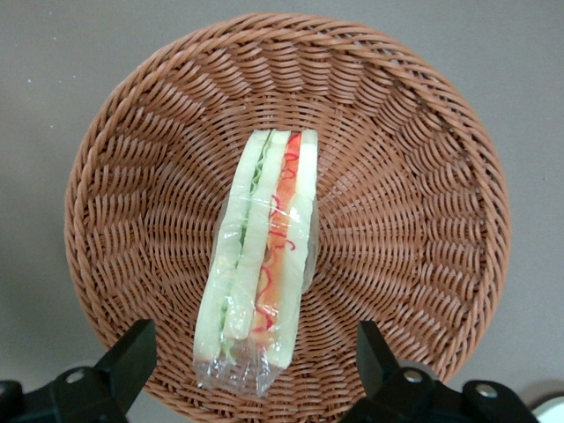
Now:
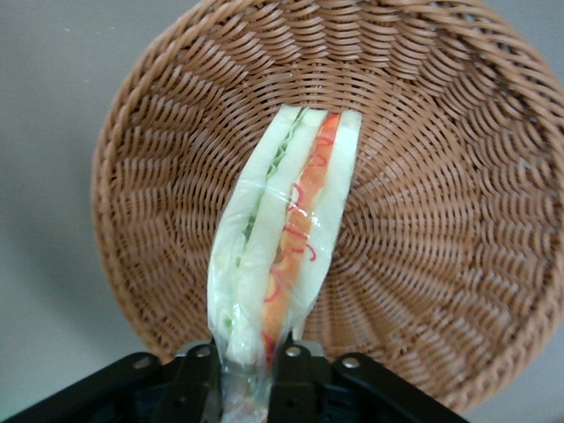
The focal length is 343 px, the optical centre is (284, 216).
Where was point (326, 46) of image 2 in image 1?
[273, 80]
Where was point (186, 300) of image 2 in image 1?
[166, 325]
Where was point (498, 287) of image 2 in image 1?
[447, 277]
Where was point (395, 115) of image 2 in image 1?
[339, 135]
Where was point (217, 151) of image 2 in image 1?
[183, 181]
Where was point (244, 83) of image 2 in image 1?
[203, 117]
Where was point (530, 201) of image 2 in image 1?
[461, 198]
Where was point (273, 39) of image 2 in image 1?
[225, 78]
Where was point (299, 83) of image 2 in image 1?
[252, 114]
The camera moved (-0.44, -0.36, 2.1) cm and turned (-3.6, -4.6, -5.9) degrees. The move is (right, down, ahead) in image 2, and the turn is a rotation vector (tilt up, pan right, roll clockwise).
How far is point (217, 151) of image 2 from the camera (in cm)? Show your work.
Match in image 1: (183, 181)
Lens distortion: small
Without the rotation = (183, 181) rotated by (3.6, 4.6, 5.9) degrees = (217, 151)
Disparity in x = 217 − 217 = 0 px, too small to triangulate
Depth ≈ 24.5 cm
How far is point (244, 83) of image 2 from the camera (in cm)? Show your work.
Match in image 1: (203, 117)
Lens distortion: small
Without the rotation = (203, 117) rotated by (3.6, 4.6, 5.9) degrees = (242, 88)
Disparity in y = 88 − 83 = 5 px, too small to triangulate
Depth ≈ 22.7 cm
